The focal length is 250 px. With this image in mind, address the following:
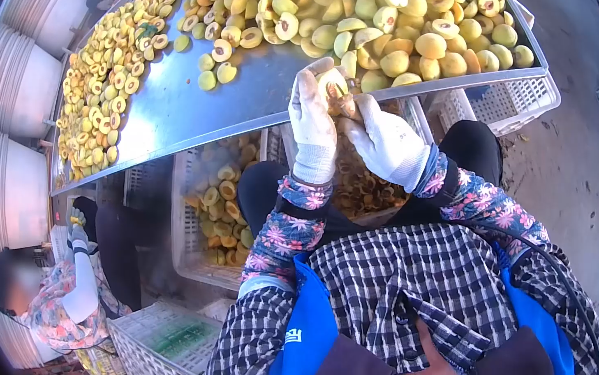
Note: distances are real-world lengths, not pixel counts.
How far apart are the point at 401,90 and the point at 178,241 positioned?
787 millimetres

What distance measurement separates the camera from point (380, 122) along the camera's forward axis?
0.934 ft

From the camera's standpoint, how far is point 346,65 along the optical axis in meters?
0.438

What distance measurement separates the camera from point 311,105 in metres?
0.278

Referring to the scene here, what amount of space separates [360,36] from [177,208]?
0.730 meters

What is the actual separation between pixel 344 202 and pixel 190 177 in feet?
1.755

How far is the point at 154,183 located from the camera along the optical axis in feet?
3.420

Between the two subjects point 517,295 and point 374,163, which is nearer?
point 517,295

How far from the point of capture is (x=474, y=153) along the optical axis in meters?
0.389

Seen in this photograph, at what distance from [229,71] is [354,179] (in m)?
0.435

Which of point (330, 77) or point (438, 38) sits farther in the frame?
point (438, 38)

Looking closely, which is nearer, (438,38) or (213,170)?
(438,38)

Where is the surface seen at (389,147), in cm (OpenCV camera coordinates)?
(10.6, -4.7, 28.4)

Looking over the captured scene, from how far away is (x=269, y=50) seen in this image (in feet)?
1.841

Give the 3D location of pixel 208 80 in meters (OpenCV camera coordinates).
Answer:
(-0.243, -0.264, 0.584)

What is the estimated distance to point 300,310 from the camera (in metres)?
0.264

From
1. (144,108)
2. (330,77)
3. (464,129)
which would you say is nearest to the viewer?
(330,77)

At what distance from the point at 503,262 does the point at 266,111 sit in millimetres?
514

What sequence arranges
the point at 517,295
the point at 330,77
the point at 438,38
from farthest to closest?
the point at 438,38 → the point at 330,77 → the point at 517,295

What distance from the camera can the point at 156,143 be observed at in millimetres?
662

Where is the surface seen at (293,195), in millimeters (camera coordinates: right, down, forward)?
(-8, 11, 324)

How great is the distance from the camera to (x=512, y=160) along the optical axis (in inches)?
25.33

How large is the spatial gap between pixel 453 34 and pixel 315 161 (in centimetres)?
38.0
